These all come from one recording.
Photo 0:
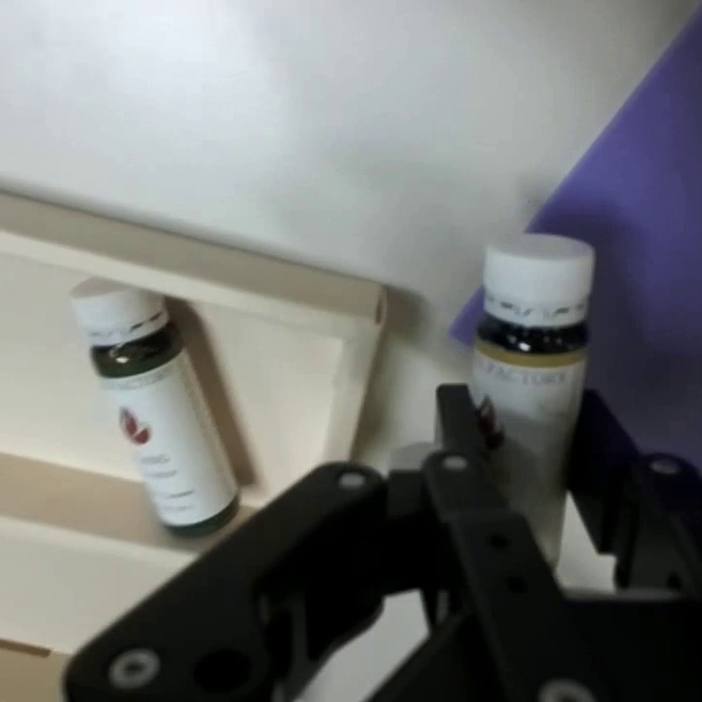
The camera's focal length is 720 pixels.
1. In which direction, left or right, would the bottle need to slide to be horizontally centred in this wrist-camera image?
Right
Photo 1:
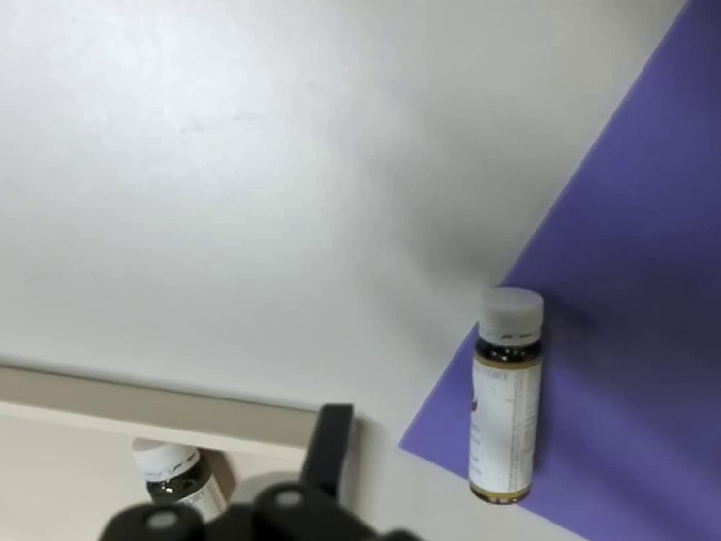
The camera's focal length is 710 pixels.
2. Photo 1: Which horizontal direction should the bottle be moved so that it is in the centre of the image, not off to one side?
Left
